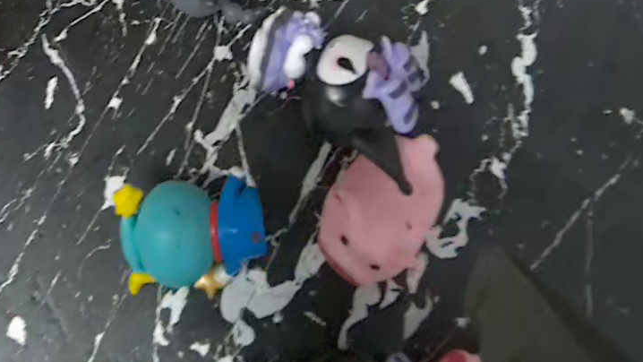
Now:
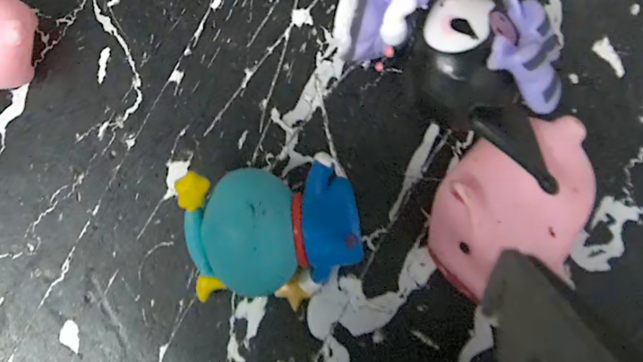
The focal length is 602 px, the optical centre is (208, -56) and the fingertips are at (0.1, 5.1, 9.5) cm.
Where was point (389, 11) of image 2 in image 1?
[291, 50]
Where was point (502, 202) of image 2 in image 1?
[374, 204]
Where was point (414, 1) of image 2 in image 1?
[310, 42]
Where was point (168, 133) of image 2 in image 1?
[107, 151]
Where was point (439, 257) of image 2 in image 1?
[326, 250]
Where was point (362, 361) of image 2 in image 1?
[265, 338]
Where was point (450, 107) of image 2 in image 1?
[335, 129]
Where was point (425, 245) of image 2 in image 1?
[317, 242]
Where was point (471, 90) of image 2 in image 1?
[352, 114]
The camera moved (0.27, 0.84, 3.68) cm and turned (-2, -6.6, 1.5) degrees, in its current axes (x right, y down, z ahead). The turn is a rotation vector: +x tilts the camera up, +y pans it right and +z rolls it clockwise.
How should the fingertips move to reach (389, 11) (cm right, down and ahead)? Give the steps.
Match in image 1: (291, 50)
Lens distortion: small
Corrected for the turn = (291, 50) rotated by (2, 6.6, -1.5) degrees = (365, 27)
Shift in x = 365 − 389 = -24 px
Pixels from centre = 365 − 208 = 157 px
Depth = (focal length × move right − pixels from centre × move ahead) ÷ shift = (602 × 0.27 − 157 × 3.68) ÷ (-24) = (162.54 − 577.76) ÷ (-24) = -415.22 ÷ (-24) = 17.3 cm
Right of the camera = (x − centre x) × depth ÷ focal length = (389 − 208) × 17.3 ÷ 602 = 5.2 cm
Down from the camera = (y − centre y) × depth ÷ focal length = (11 − (-56)) × 17.3 ÷ 602 = 1.9 cm
From the fingertips = (right, down, depth) − fingertips = (5.2, 1.9, 17.3) − (0.1, 5.1, 9.5) = (5.1, -3.2, 7.8) cm
Would the fingertips close on that exact spot? no
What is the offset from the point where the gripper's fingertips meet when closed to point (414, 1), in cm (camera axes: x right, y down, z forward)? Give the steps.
Match in image 1: (310, 42)
Lens distortion: small
Corrected for the turn = (310, 42) rotated by (2, 6.6, -1.5) degrees = (385, 19)
Shift in x = 385 − 414 = -29 px
Pixels from centre = 385 − 208 = 177 px
Depth = (focal length × move right − pixels from centre × move ahead) ÷ shift = (602 × 0.27 − 177 × 3.68) ÷ (-29) = (162.54 − 651.36) ÷ (-29) = -488.82 ÷ (-29) = 16.9 cm
Right of the camera = (x − centre x) × depth ÷ focal length = (414 − 208) × 16.9 ÷ 602 = 5.8 cm
Down from the camera = (y − centre y) × depth ÷ focal length = (1 − (-56)) × 16.9 ÷ 602 = 1.6 cm
From the fingertips = (right, down, depth) − fingertips = (5.8, 1.6, 16.9) − (0.1, 5.1, 9.5) = (5.7, -3.5, 7.4) cm
Would the fingertips close on that exact spot? no
